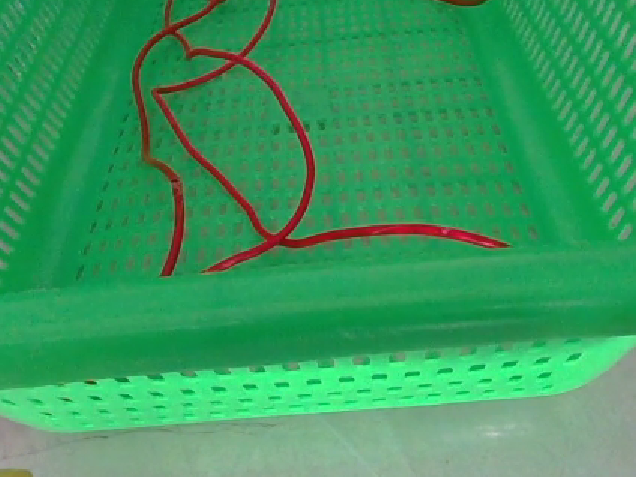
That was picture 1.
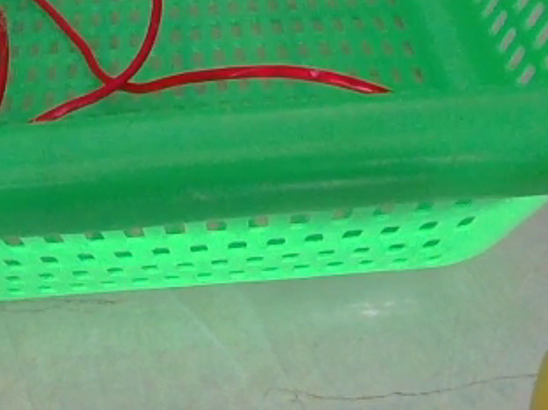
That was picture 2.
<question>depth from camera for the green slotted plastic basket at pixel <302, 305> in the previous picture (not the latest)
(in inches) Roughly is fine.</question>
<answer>Somewhere near 3 in.</answer>
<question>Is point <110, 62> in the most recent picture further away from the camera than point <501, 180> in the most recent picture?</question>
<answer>yes</answer>
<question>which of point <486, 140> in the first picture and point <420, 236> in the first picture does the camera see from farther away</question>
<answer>Point <486, 140> in the first picture, it's more distant.</answer>
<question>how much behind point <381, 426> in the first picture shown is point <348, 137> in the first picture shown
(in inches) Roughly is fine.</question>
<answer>Roughly 3 in farther from the camera.</answer>
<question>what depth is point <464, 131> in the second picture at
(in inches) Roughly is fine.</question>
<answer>3 in.</answer>
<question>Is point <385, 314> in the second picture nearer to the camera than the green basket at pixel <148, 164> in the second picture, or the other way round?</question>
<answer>The nearer one is the green basket at pixel <148, 164> in the second picture.</answer>
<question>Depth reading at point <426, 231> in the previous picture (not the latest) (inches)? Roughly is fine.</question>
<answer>Around 8 in.</answer>
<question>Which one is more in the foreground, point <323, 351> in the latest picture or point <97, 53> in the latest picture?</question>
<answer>Closer: point <323, 351> in the latest picture</answer>
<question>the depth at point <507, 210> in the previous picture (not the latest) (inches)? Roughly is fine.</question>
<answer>About 9 in from the camera.</answer>
